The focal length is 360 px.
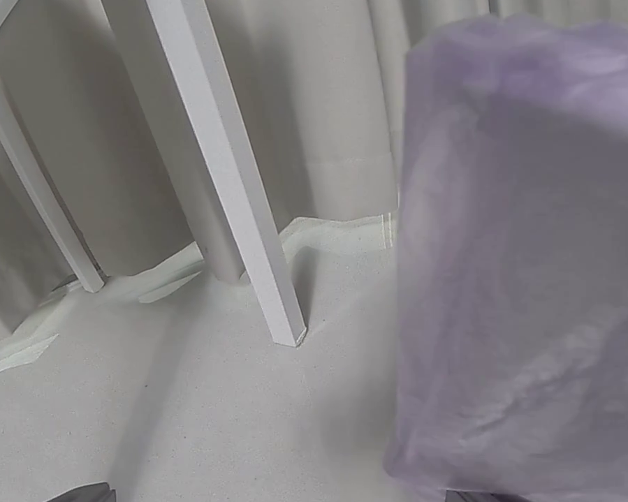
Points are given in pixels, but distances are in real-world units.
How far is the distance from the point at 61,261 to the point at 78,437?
0.326 meters

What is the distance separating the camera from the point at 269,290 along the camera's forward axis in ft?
0.983

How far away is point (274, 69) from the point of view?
15.97 inches

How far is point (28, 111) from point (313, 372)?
0.456m

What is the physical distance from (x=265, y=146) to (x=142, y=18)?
0.209 metres

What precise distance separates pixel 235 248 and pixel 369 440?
255 millimetres

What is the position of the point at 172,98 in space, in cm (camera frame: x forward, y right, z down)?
(32.9, -13.3, -15.3)

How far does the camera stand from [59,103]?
1.168ft

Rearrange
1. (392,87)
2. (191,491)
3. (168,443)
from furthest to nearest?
(392,87) > (168,443) > (191,491)

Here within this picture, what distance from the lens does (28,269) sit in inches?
17.64

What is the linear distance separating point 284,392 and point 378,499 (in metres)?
0.123

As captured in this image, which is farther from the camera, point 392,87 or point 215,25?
point 392,87

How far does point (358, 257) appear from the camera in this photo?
455mm

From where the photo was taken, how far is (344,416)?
0.267 meters

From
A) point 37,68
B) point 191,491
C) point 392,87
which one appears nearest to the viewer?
point 191,491

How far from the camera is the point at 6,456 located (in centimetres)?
26.1

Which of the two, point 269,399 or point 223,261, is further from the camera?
point 223,261

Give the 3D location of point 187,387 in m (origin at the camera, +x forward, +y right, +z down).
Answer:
(0.319, -0.122, 0.131)

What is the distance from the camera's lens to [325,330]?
355mm

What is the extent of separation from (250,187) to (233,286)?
219mm

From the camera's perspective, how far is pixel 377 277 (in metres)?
0.414

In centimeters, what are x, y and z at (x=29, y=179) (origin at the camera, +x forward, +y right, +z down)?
(39.7, -37.5, -11.0)

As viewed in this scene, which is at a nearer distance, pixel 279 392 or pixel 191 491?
pixel 191 491
